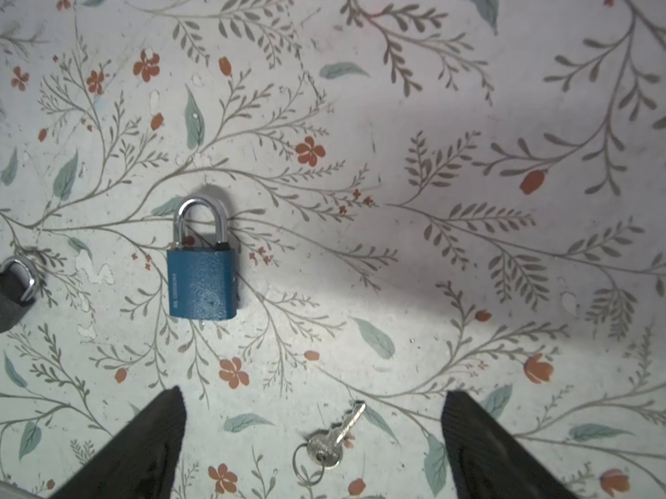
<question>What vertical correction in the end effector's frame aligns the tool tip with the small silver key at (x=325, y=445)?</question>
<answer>The up/down offset of the small silver key at (x=325, y=445) from the tool axis, in the gripper frame, is 8.8cm down.</answer>
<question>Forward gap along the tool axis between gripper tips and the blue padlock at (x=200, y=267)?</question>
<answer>The blue padlock at (x=200, y=267): 7.7cm.</answer>
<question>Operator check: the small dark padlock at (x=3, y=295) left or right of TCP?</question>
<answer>The answer is left.</answer>
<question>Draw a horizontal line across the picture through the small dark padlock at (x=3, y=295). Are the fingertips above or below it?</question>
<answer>In the picture, the fingertips are below the small dark padlock at (x=3, y=295).</answer>
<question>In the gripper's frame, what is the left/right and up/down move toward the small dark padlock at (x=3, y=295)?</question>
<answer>It's 19.4cm left and 3.6cm down in the gripper's frame.</answer>
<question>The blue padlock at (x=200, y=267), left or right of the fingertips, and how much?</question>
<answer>Estimate: 5.8cm left.</answer>
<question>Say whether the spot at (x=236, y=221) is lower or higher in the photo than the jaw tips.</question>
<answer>In the photo, the spot at (x=236, y=221) appears higher than the jaw tips.</answer>
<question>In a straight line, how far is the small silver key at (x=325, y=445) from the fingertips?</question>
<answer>Around 9.8cm, I'd say.</answer>
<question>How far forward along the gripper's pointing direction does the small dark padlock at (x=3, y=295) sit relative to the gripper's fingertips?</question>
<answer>The small dark padlock at (x=3, y=295): 10.0cm.</answer>
